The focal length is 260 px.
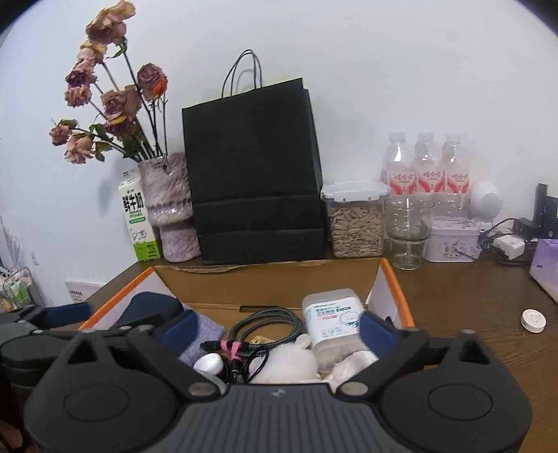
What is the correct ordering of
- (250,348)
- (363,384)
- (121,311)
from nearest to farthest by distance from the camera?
(363,384) → (250,348) → (121,311)

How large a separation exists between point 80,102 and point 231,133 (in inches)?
15.02

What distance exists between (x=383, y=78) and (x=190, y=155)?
1.375 ft

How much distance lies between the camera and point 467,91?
0.358m

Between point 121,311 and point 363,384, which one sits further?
point 121,311

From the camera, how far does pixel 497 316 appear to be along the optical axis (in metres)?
0.240

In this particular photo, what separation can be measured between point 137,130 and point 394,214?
19.96 inches

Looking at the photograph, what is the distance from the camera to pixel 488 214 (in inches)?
15.70

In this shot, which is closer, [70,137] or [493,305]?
[493,305]

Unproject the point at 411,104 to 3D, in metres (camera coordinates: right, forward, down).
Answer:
(0.267, 0.413, -0.299)

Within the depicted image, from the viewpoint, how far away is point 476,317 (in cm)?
25.2

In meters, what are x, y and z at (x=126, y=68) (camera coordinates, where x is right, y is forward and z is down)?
(-0.435, 0.500, -0.519)

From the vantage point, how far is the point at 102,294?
0.458 m

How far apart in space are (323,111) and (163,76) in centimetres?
31.5

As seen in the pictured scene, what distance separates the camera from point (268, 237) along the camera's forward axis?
47.8 cm

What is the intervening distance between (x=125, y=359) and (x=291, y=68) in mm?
564

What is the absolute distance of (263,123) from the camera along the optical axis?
0.406m

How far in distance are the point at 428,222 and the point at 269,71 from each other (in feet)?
1.436

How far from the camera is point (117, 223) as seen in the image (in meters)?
0.720

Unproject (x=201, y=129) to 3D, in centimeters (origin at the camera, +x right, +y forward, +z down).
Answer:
(-14.8, 43.8, -23.2)

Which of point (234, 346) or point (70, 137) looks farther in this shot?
point (70, 137)

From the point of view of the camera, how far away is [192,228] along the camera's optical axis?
1.817 ft

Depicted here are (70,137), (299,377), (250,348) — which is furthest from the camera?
(70,137)
